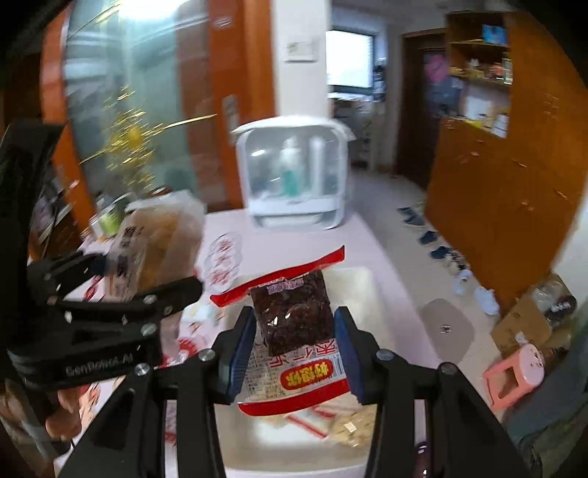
Query: Depth-wise, the surface at (334, 76) or the surface at (432, 108): which comes first?
A: the surface at (432, 108)
B: the surface at (334, 76)
Result: A: the surface at (432, 108)
Query: Determine the distance from the surface at (339, 116) to the surface at (334, 76).
A: 2.37 meters
B: 1.57 meters
C: 1.04 meters
D: 0.69 meters
Result: D: 0.69 meters
Query: hey which is further back, the surface at (461, 302) or the surface at (215, 234)
A: the surface at (461, 302)
B: the surface at (215, 234)
Result: A: the surface at (461, 302)
Query: At what distance from the camera does the surface at (314, 127) appear?
A: 0.47 meters
B: 0.25 meters
Result: A: 0.47 meters
Query: depth of the surface at (339, 116)
A: 1.74 meters
B: 4.06 meters
C: 2.66 meters
D: 6.19 meters
Result: C: 2.66 meters
